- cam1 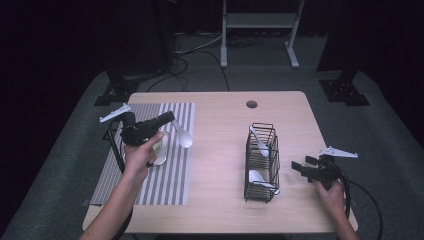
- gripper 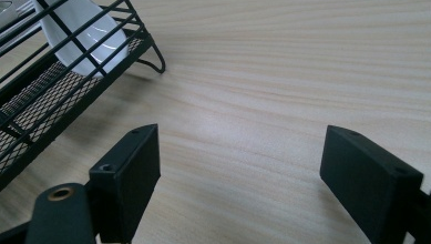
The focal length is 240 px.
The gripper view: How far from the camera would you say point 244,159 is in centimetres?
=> 13 cm.
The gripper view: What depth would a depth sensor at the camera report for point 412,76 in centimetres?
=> 13 cm.
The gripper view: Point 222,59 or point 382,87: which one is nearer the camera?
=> Point 382,87.
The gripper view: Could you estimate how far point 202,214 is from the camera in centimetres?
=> 12 cm.
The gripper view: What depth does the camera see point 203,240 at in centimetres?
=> 11 cm.
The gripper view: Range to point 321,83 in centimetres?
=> 14 cm.
